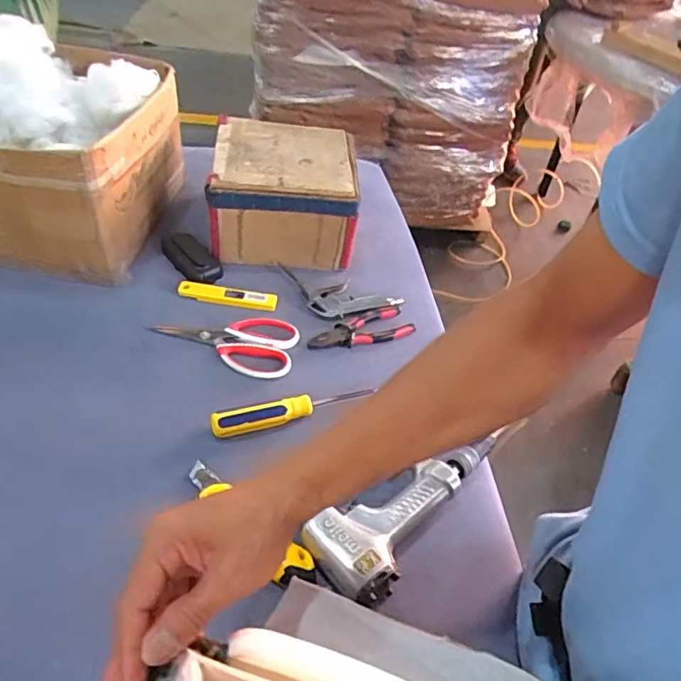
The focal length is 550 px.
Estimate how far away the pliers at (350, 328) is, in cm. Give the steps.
Edge pixels: (309, 348), (411, 323)
True size parallel to the image plane ≈ 14.5 cm
Size in pixels = sqrt((411 - 309)^2 + (348 - 323)^2) = 105 px
Depth = focal length * true size / size in pixels = 550 * 14.5 / 105 = 76.0 cm
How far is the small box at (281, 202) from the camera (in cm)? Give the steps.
Edge pixels: (204, 192), (359, 192)
True size parallel to the image plane ≈ 24.3 cm
Size in pixels = 359 - 204 = 155 px
Depth = focal length * true size / size in pixels = 550 * 24.3 / 155 = 86.2 cm
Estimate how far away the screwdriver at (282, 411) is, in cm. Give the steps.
Edge pixels: (210, 427), (372, 393)
True size parallel to the image plane ≈ 19.0 cm
Size in pixels = sqrt((372 - 210)^2 + (427 - 393)^2) = 166 px
Depth = focal length * true size / size in pixels = 550 * 19.0 / 166 = 63.0 cm
